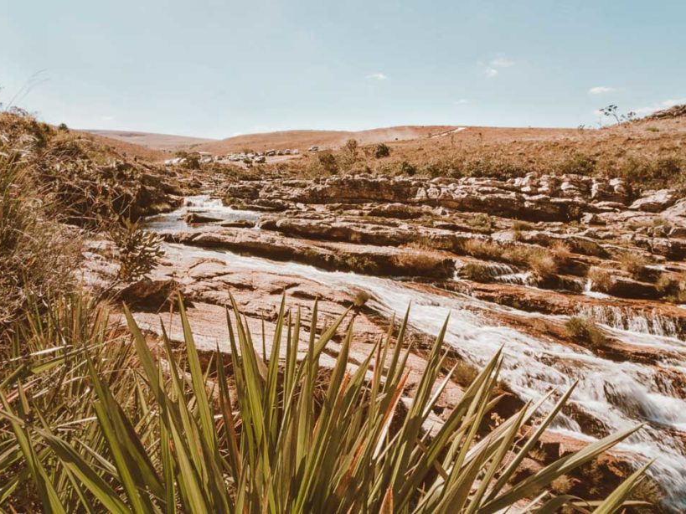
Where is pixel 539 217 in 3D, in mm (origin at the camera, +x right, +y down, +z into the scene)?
(8850, -1820, 17881)

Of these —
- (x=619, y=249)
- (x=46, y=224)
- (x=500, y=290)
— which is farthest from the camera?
(x=619, y=249)

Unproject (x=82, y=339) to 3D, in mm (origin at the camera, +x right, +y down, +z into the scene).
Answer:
(-1726, 544, 2330)

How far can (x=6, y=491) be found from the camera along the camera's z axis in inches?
39.0

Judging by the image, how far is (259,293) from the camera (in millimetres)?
6867

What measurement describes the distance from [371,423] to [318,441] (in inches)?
7.7

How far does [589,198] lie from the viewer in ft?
65.3

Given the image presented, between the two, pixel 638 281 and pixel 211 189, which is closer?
pixel 638 281

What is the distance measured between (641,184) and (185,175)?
29830 mm

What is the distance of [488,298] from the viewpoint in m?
9.18

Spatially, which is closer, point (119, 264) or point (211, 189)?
point (119, 264)

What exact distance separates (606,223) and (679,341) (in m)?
10.7

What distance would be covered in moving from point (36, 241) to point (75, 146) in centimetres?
693

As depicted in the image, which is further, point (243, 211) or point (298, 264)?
point (243, 211)

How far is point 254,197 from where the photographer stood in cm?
2031

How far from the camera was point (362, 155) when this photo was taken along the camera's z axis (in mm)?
39948

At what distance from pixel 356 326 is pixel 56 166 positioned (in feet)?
15.7

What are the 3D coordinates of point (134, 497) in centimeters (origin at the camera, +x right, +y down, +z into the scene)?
(-46, 53, 79)

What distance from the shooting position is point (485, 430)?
4400 mm

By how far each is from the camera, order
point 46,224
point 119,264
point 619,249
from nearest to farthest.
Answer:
point 46,224 < point 119,264 < point 619,249

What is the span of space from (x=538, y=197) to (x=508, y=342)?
14.2 metres

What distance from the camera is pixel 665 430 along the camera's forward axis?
5.32m

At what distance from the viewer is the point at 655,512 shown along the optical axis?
413 cm
